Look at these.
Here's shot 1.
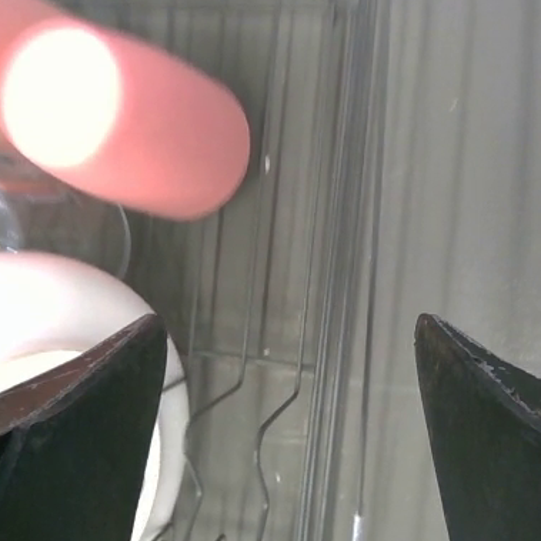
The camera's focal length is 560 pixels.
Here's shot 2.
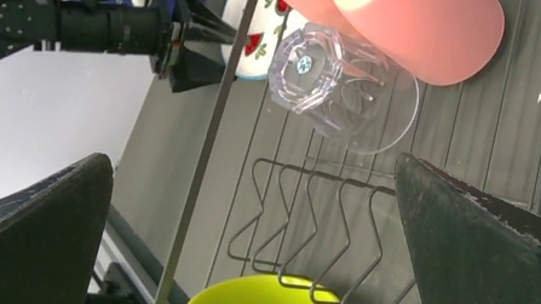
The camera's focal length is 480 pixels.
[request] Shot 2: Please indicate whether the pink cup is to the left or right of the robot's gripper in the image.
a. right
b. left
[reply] a
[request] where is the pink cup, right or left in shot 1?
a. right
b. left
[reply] b
